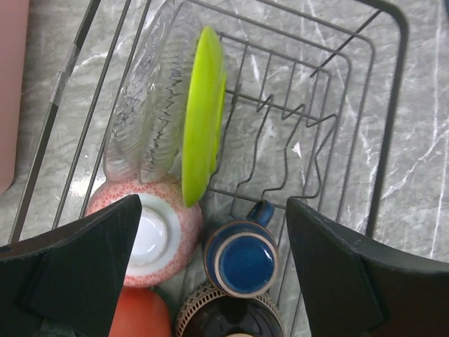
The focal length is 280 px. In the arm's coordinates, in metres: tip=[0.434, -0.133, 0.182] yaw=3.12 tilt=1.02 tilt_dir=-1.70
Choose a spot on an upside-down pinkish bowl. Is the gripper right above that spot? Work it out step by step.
Upside-down pinkish bowl: at (151, 235)
Spot straight below the gripper: (199, 203)
Gap right in the picture ≈ -0.038 m
Gap up in the picture ≈ -0.027 m
Picture right, in the arm's axes = (cos(yaw), sin(yaw)) = (cos(3.12), sin(3.12)) = (-1.000, 0.022)
Picture up, in the arm's axes = (-sin(yaw), cos(yaw)) = (-0.022, -1.000)
Move = gap right · picture right + gap up · picture up = -0.038 · (-1.000, 0.022) + (-0.027) · (-0.022, -1.000) = (0.039, 0.026) m
Goal = tip + move = (0.434, -0.133) + (0.039, 0.026) = (0.473, -0.107) m
Length of the move = √(0.039² + 0.026²) = 0.047 m
Lined up (within 0.02 m)? 0.047 ≥ 0.02, so no
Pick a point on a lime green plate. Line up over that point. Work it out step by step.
Lime green plate: at (203, 112)
Spot straight below the gripper: (199, 203)
Gap right in the picture ≈ -0.004 m
Gap up in the picture ≈ 0.057 m
Picture right, in the arm's axes = (cos(yaw), sin(yaw)) = (cos(3.12), sin(3.12)) = (-1.000, 0.022)
Picture up, in the arm's axes = (-sin(yaw), cos(yaw)) = (-0.022, -1.000)
Move = gap right · picture right + gap up · picture up = -0.004 · (-1.000, 0.022) + 0.057 · (-0.022, -1.000) = (0.003, -0.057) m
Goal = tip + move = (0.434, -0.133) + (0.003, -0.057) = (0.437, -0.190) m
Length of the move = √(0.003² + (-0.057)²) = 0.057 m
Lined up already (within 0.02 m)? 0.057 ≥ 0.02, so no
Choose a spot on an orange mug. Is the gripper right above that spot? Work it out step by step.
Orange mug: at (139, 316)
Spot straight below the gripper: (199, 203)
Gap right in the picture ≈ -0.045 m
Gap up in the picture ≈ -0.092 m
Picture right, in the arm's axes = (cos(yaw), sin(yaw)) = (cos(3.12), sin(3.12)) = (-1.000, 0.022)
Picture up, in the arm's axes = (-sin(yaw), cos(yaw)) = (-0.022, -1.000)
Move = gap right · picture right + gap up · picture up = -0.045 · (-1.000, 0.022) + (-0.092) · (-0.022, -1.000) = (0.047, 0.091) m
Goal = tip + move = (0.434, -0.133) + (0.047, 0.091) = (0.481, -0.042) m
Length of the move = √(0.047² + 0.091²) = 0.102 m
Lined up (within 0.02 m)? 0.102 ≥ 0.02, so no
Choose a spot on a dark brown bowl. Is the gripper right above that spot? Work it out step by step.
Dark brown bowl: at (224, 319)
Spot straight below the gripper: (199, 203)
Gap right in the picture ≈ 0.026 m
Gap up in the picture ≈ -0.101 m
Picture right, in the arm's axes = (cos(yaw), sin(yaw)) = (cos(3.12), sin(3.12)) = (-1.000, 0.022)
Picture up, in the arm's axes = (-sin(yaw), cos(yaw)) = (-0.022, -1.000)
Move = gap right · picture right + gap up · picture up = 0.026 · (-1.000, 0.022) + (-0.101) · (-0.022, -1.000) = (-0.024, 0.102) m
Goal = tip + move = (0.434, -0.133) + (-0.024, 0.102) = (0.410, -0.031) m
Length of the move = √((-0.024)² + 0.102²) = 0.105 m
Lined up (within 0.02 m)? 0.105 ≥ 0.02, so no
